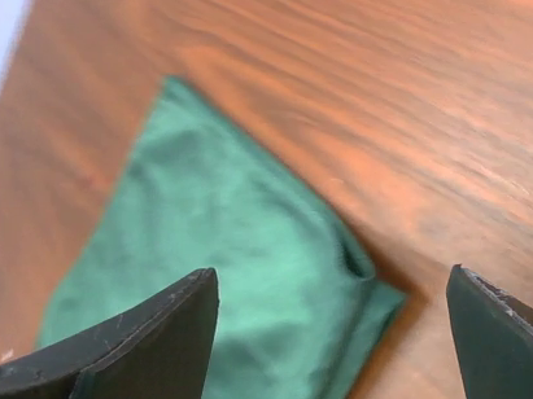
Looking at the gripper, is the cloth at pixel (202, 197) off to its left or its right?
For the cloth at pixel (202, 197), it's left.
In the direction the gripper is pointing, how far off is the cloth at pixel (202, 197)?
5.1 inches along the approach axis.
